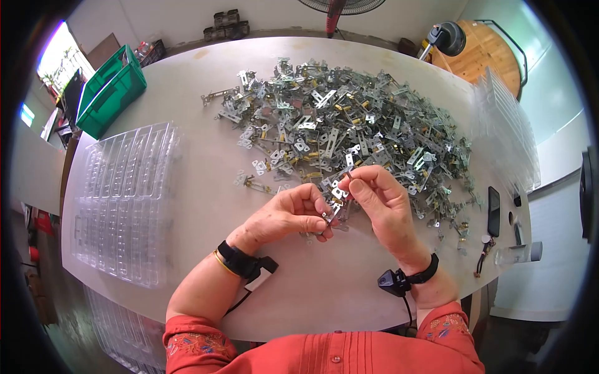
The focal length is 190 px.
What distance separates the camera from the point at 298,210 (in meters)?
0.311

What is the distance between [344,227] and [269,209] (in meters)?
0.157

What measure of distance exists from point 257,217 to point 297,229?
66 mm

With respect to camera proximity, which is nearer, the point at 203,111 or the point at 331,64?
the point at 203,111

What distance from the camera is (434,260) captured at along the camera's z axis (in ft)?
0.834

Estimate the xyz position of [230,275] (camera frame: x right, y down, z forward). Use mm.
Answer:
(-117, 131, 276)

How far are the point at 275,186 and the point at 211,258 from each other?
186 millimetres

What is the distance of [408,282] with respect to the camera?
0.264m

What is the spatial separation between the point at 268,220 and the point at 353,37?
8.351ft

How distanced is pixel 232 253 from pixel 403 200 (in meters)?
0.265

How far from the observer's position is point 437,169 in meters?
0.399

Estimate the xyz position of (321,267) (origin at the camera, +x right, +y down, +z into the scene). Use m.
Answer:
(0.035, 0.136, 0.337)

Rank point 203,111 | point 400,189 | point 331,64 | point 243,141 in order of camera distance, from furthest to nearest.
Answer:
1. point 331,64
2. point 203,111
3. point 243,141
4. point 400,189

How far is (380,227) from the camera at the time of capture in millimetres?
222

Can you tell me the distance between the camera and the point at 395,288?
0.274m

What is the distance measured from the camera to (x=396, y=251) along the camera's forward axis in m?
0.234

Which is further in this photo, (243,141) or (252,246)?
(243,141)

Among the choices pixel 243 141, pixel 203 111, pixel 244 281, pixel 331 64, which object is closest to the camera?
pixel 244 281

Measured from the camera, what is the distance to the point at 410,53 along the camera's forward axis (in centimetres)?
193.5

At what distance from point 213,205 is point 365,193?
0.298 m

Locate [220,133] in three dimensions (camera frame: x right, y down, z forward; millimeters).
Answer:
(-194, -143, 408)

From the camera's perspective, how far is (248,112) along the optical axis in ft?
1.363

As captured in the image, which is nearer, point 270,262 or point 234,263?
point 234,263
